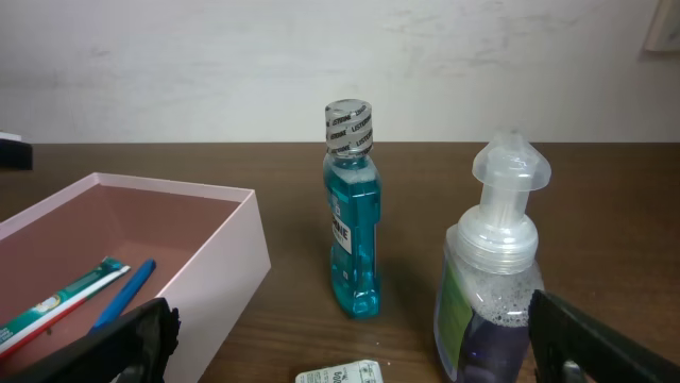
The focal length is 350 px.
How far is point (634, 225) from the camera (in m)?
0.382
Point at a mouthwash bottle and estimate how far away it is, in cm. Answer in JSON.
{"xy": [353, 182], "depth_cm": 22.7}
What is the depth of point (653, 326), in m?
0.272
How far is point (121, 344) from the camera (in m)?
0.074
